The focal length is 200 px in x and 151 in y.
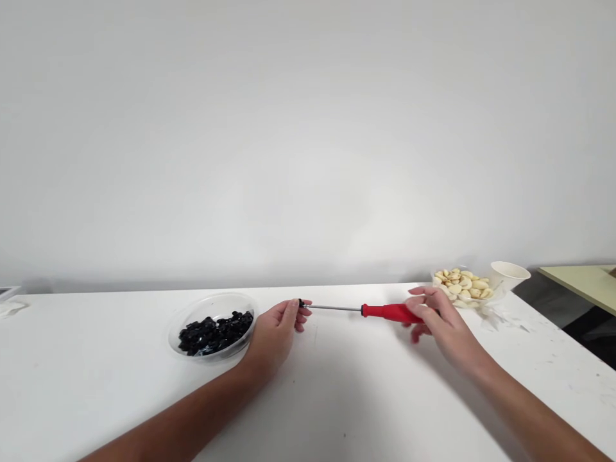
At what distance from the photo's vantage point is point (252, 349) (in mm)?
298

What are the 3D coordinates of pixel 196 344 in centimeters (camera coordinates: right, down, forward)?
(-17.6, 24.1, 34.1)

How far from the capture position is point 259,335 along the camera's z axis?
0.313 metres

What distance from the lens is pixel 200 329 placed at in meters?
0.357

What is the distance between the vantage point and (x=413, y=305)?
0.900 ft

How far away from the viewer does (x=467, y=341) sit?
0.786 ft

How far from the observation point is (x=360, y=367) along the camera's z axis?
0.306 m

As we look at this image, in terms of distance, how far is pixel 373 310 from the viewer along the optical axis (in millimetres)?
319

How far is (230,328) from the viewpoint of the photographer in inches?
14.06

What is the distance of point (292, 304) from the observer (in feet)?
1.196
